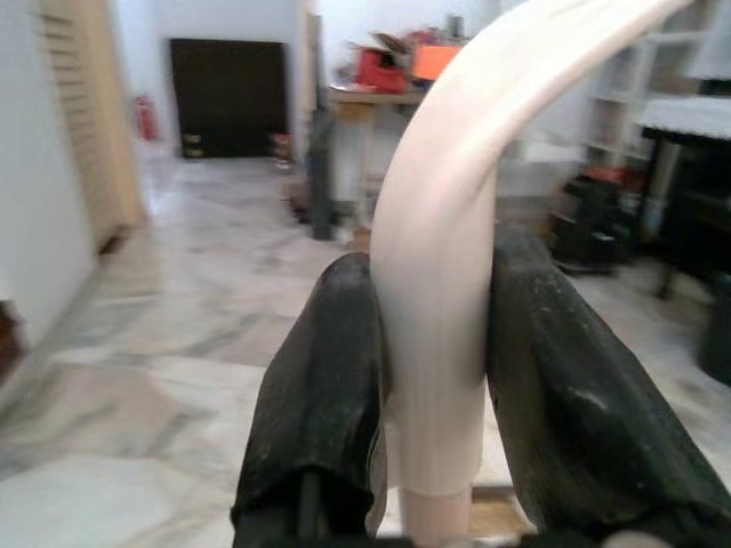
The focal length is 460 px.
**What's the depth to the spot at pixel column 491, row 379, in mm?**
About 76 millimeters

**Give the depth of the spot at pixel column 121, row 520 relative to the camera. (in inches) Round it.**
About 35 inches

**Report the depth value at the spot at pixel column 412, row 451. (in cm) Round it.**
About 9 centimeters

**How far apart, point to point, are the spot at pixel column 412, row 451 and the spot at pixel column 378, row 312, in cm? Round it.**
About 4 centimeters

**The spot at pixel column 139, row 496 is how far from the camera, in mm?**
About 923 millimeters

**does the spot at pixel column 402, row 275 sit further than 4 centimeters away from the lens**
Yes

